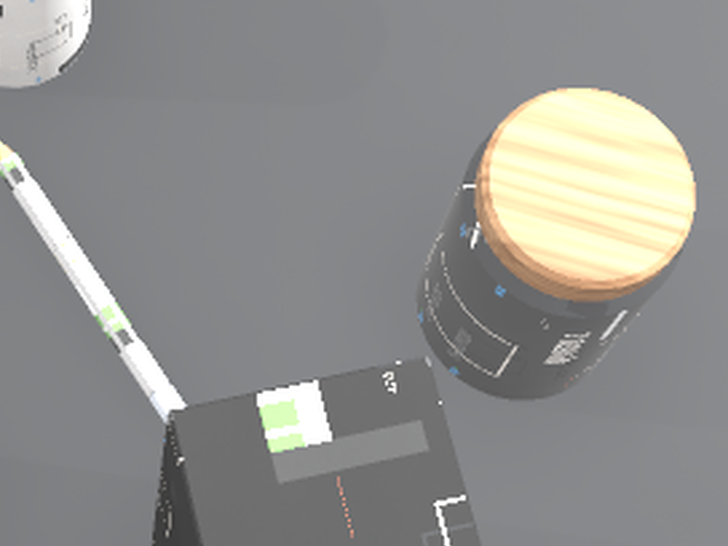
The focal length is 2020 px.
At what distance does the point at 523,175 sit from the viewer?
58.5cm

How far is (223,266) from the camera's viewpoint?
687 millimetres

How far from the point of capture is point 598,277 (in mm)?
577

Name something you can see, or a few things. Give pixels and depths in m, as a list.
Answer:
- jar [555,242]: 0.579 m
- pencil [86,279]: 0.671 m

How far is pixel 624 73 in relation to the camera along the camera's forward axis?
73.0 centimetres

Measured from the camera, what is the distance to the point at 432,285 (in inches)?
25.79
